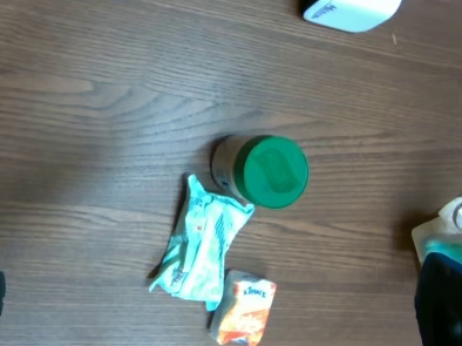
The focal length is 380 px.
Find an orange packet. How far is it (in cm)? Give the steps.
Location: (240, 317)
Edges: (221, 304), (267, 319)
Apparent size = sqrt((267 - 221)^2 + (319 - 304)^2) = 48 px
Real size: about 5.2 cm
Distance from the camera = focal length * real size / apparent size = 380 * 5.2 / 48 = 41.2 cm
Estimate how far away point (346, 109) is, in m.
0.46
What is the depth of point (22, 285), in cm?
36.3
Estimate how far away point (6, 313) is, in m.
0.36
